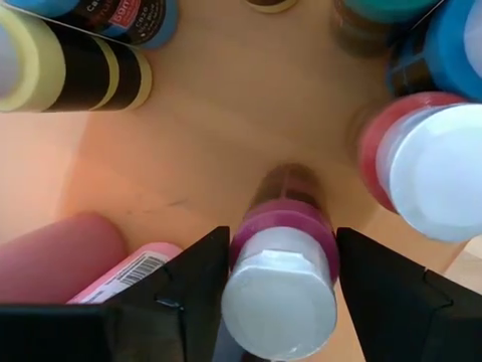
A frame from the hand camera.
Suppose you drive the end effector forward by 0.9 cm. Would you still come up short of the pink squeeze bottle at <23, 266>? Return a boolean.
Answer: True
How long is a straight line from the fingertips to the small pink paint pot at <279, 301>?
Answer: 0.038 m.
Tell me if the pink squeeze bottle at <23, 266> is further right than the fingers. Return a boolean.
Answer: False
